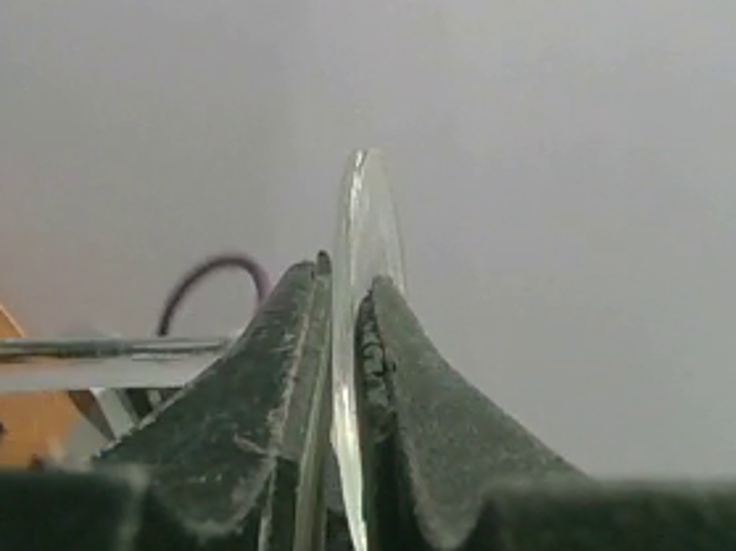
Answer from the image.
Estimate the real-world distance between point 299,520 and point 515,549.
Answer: Approx. 1.8 inches
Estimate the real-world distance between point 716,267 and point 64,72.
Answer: Approx. 22.5 inches
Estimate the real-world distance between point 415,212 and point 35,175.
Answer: Approx. 12.4 inches
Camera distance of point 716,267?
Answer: Approx. 35.0 inches
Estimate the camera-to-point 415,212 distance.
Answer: Approx. 33.9 inches
